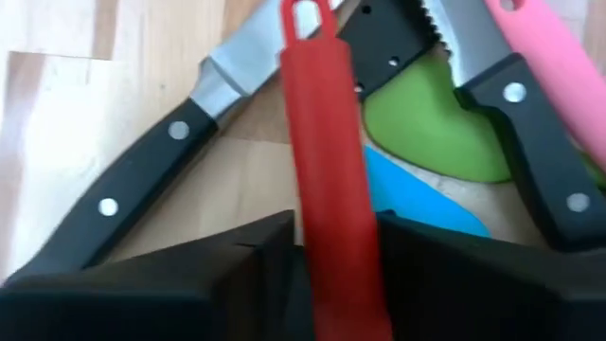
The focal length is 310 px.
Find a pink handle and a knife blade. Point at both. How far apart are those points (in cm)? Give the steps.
Pink handle: pixel (540, 37), depth: about 10.0 cm
Knife blade: pixel (239, 66), depth: about 10.8 cm
Difference across the image: about 10.1 cm
Depth difference = 10.8 - 10.0 = 0.8 cm
Distance = sqrt(difference across the image^2 + depth difference^2) = sqrt(10.1^2 + 0.8^2) = 10.1 cm
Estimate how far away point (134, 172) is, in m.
0.105
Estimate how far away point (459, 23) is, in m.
0.097
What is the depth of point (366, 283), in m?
0.090
